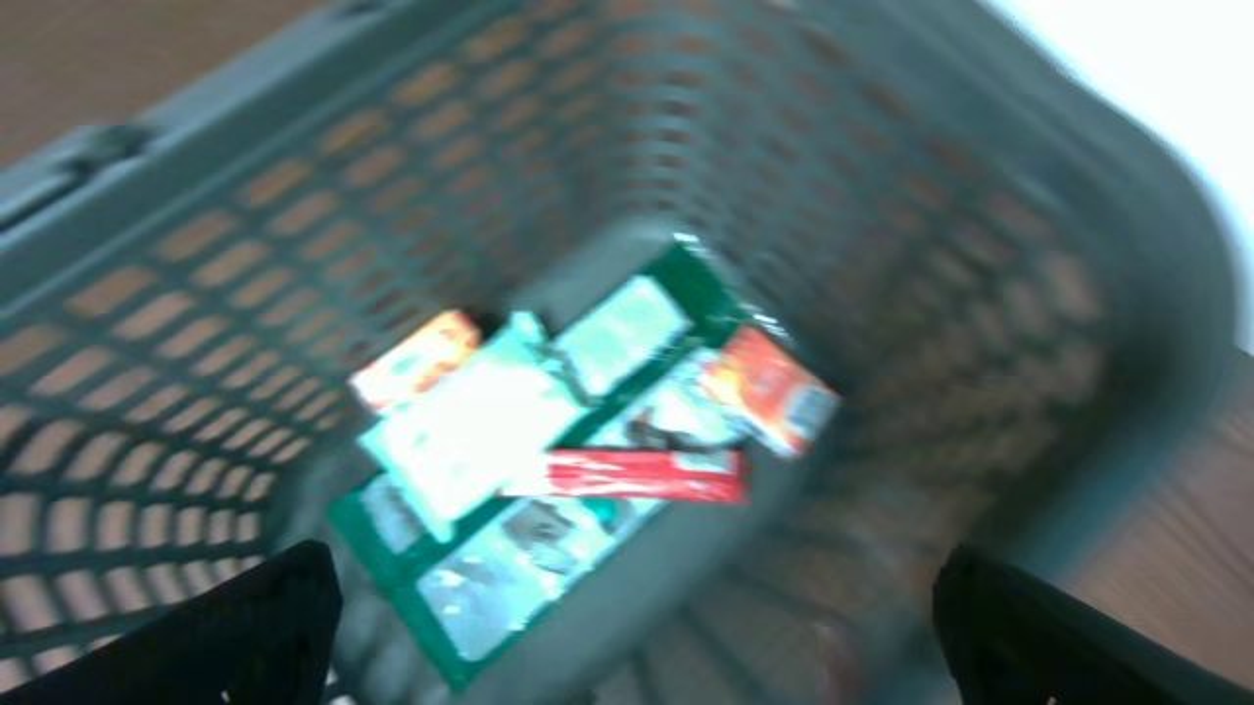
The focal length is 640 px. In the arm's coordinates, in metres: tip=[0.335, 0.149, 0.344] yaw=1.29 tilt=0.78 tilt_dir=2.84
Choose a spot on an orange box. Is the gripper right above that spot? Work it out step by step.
Orange box: at (755, 380)
Going straight down, the gripper lands at: (612, 569)
Offset right in the image ~ 0.090 m
Offset up in the image ~ 0.118 m
Image right, in the arm's axes = (cos(yaw), sin(yaw)) = (cos(1.29), sin(1.29)) = (0.277, 0.961)
Image up, in the arm's axes = (-sin(yaw), cos(yaw)) = (-0.961, 0.277)
Move = offset right * image right + offset up * image up = 0.090 * (0.277, 0.961) + 0.118 * (-0.961, 0.277) = (-0.088, 0.119) m
Target = tip + move = (0.335, 0.149) + (-0.088, 0.119) = (0.247, 0.268) m
Distance to move = sqrt((-0.088)**2 + 0.119**2) = 0.148 m
Lined up (within 0.02 m)? 0.148 >= 0.02, so no
